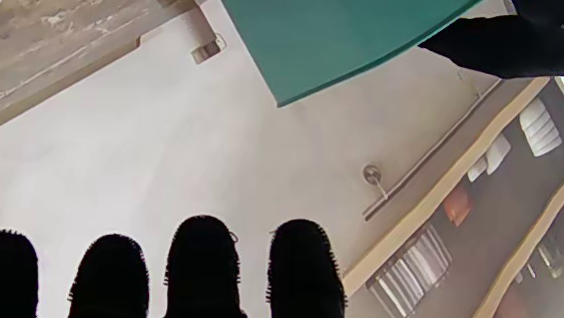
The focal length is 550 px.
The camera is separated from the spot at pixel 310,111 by eighty-three centimetres.
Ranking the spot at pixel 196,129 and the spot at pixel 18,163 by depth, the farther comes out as the spot at pixel 196,129.
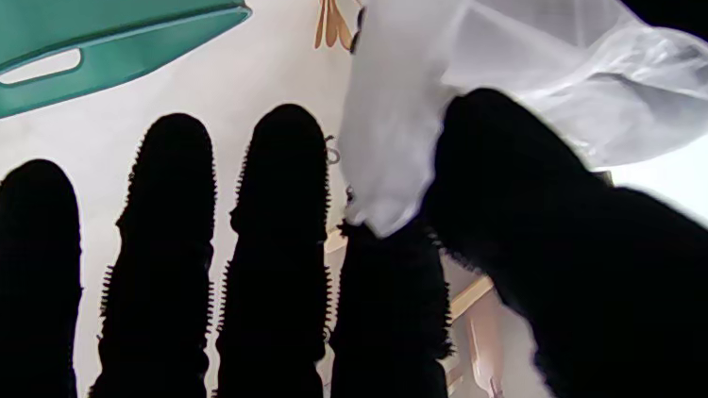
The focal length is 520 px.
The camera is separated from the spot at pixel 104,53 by forty-four centimetres.
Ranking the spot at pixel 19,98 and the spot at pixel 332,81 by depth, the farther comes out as the spot at pixel 332,81.
